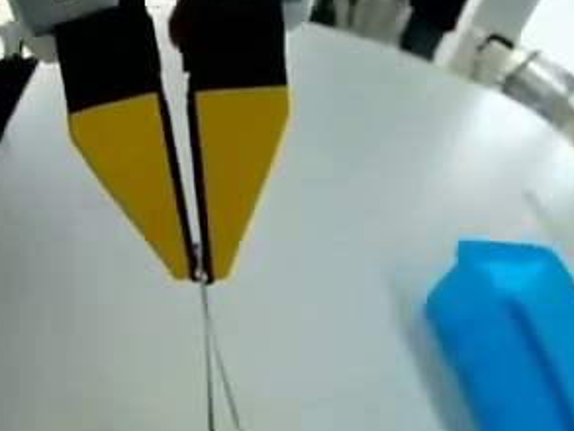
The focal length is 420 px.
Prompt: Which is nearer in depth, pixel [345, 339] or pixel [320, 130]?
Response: Pixel [345, 339].

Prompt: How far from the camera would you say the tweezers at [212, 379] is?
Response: 0.17 metres.

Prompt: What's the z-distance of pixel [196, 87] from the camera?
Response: 0.09 metres.

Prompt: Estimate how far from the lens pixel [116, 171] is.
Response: 0.10 metres.

